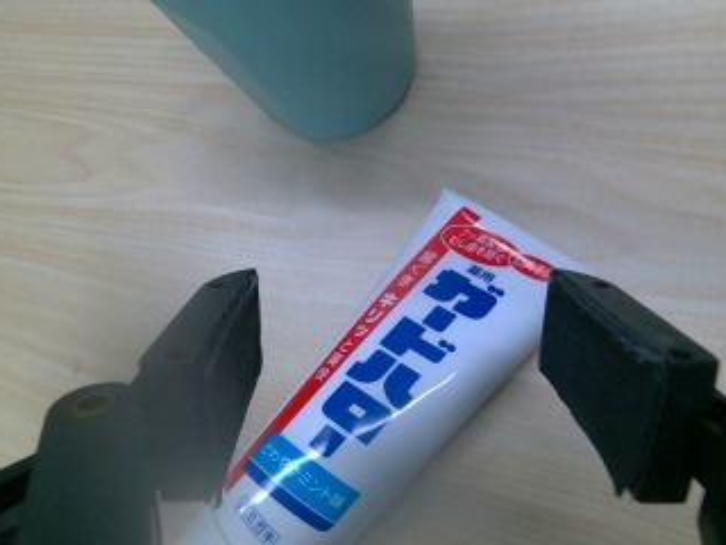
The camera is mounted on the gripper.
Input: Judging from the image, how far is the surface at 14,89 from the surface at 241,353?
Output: Best guess: 283 millimeters.
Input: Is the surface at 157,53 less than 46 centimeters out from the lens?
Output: Yes.
